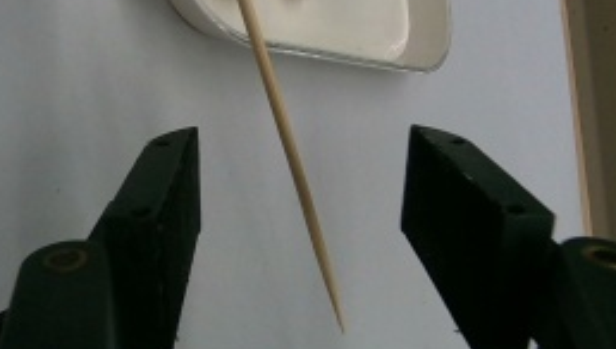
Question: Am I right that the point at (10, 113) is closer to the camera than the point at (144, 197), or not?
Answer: nope

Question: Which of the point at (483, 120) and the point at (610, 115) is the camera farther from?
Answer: The point at (610, 115) is the farther one.

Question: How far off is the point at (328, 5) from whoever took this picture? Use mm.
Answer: 197 mm.

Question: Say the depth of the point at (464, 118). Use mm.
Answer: I'd estimate 281 mm.

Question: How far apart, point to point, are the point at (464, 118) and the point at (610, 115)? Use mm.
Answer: Around 1203 mm, point to point.

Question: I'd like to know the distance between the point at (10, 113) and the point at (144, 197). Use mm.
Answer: I'd say 64 mm.

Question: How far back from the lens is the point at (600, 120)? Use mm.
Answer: 1311 mm.

